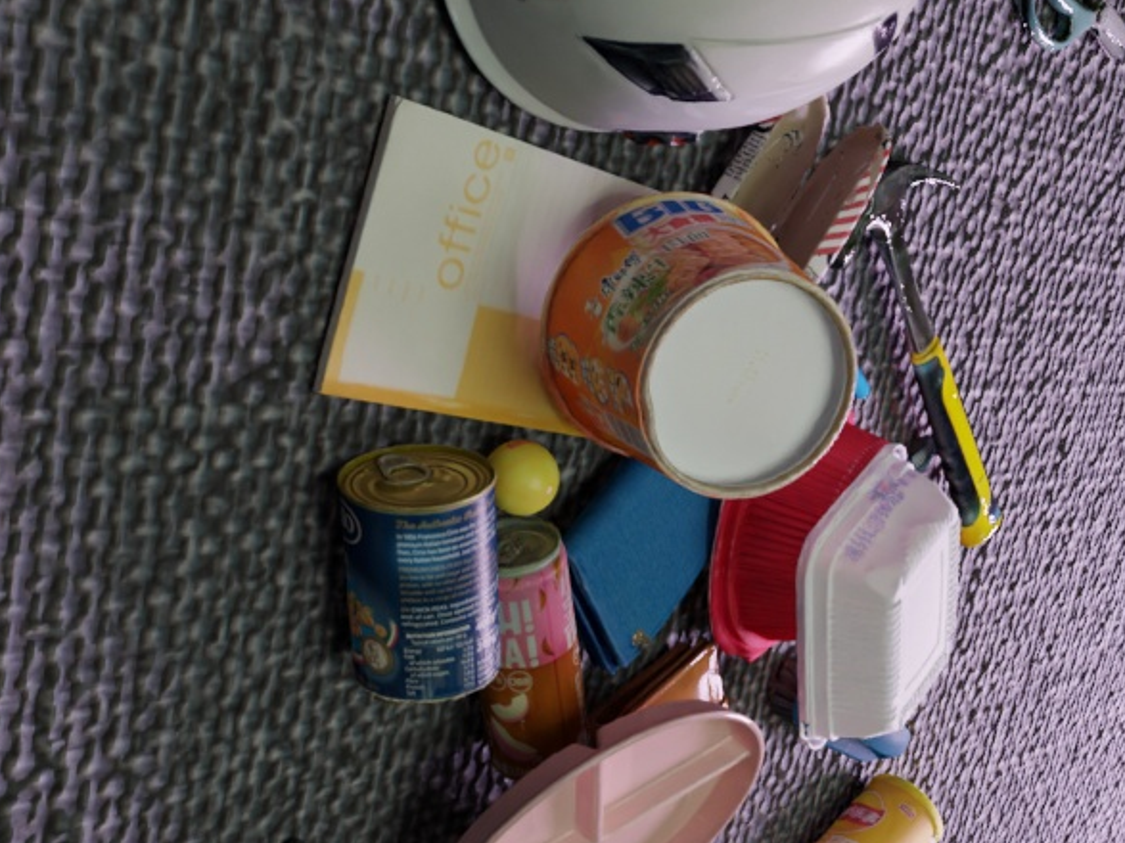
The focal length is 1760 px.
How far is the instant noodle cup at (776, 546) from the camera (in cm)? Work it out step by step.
Edges: (846, 423), (731, 655)
Actual size across the view ≈ 16.8 cm
Size in pixels = √((846 − 731)² + (655 − 423)²) = 259 px
Depth = focal length × actual size ÷ size in pixels = 1760 × 16.8 ÷ 259 = 114.2 cm
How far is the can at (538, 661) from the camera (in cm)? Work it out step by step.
Edges: (530, 518), (530, 769)
Actual size across the view ≈ 13.8 cm
Size in pixels = 769 − 518 = 251 px
Depth = focal length × actual size ÷ size in pixels = 1760 × 13.8 ÷ 251 = 96.8 cm
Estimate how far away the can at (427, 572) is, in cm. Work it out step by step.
Edges: (414, 443), (437, 701)
Actual size across the view ≈ 12.9 cm
Size in pixels = √((437 − 414)² + (701 − 443)²) = 259 px
Depth = focal length × actual size ÷ size in pixels = 1760 × 12.9 ÷ 259 = 87.7 cm
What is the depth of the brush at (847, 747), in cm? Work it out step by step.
Edges: (772, 673), (901, 756)
Actual size across the view ≈ 11.0 cm
Size in pixels = √((901 − 772)² + (756 − 673)²) = 153 px
Depth = focal length × actual size ÷ size in pixels = 1760 × 11.0 ÷ 153 = 126.5 cm
